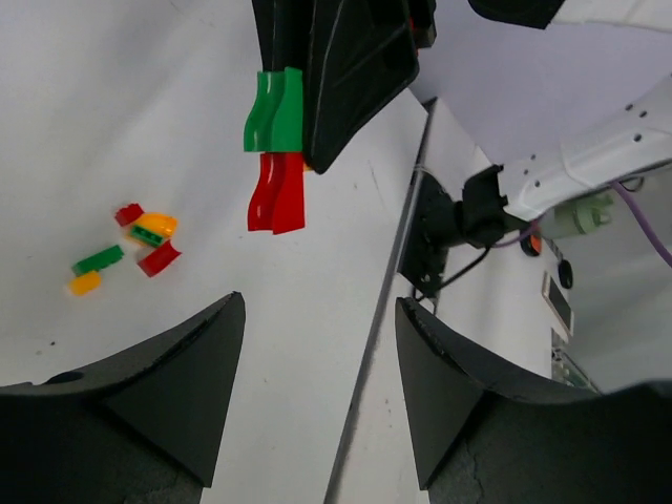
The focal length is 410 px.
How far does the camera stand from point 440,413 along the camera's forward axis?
0.09 metres

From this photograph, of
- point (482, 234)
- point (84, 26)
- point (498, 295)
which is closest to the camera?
point (84, 26)

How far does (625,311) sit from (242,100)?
3.888ft

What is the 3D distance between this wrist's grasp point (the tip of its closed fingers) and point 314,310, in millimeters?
295

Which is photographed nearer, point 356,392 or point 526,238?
point 356,392

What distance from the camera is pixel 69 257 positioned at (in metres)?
0.29

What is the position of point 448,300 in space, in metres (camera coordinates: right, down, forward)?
(0.177, 0.072, 0.637)

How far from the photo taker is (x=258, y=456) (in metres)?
0.36

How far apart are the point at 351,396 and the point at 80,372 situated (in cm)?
39.8

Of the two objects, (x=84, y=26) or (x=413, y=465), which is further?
(x=413, y=465)

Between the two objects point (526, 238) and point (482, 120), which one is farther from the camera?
point (526, 238)

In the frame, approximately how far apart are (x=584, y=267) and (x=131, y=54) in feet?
3.72

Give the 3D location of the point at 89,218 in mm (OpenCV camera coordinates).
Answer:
(-185, -27, 309)

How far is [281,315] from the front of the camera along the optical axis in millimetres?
410

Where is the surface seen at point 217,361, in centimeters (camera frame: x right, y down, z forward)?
(-3.4, 3.1, 11.8)

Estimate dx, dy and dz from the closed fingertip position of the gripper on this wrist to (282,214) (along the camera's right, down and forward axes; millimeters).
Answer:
(-15, -34, 18)

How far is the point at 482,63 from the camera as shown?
681 millimetres

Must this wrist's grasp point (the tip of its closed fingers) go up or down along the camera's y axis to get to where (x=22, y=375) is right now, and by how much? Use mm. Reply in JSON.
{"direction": "down", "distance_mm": 59}

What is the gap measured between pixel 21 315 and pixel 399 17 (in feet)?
0.95

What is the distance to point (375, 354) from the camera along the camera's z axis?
1.590ft

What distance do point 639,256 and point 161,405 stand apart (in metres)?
1.22

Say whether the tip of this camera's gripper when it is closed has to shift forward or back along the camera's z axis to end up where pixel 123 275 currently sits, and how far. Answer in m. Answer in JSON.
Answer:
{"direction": "forward", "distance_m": 0.166}

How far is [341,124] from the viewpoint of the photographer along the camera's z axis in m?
0.18

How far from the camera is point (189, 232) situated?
0.36 m

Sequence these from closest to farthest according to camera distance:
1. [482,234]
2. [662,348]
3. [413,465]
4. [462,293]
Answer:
[413,465]
[482,234]
[462,293]
[662,348]

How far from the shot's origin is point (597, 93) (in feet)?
2.21

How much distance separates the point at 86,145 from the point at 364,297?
32.5cm
